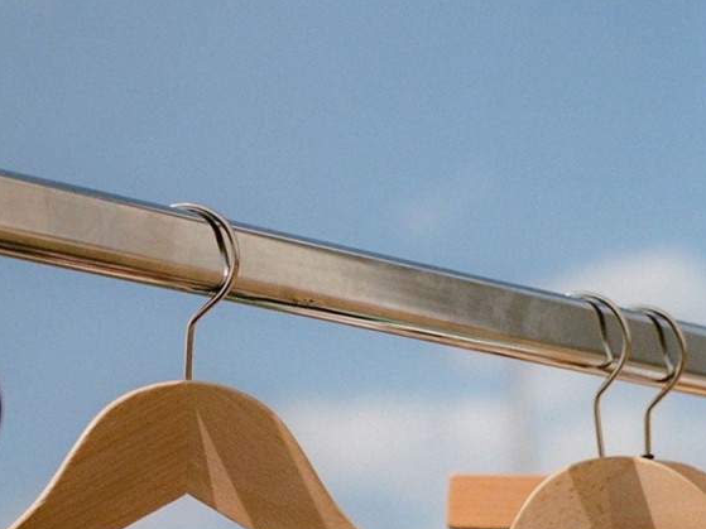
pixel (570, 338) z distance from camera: 130 centimetres.
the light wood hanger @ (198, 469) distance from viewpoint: 111 centimetres.
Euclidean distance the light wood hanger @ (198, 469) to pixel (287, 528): 5 centimetres.
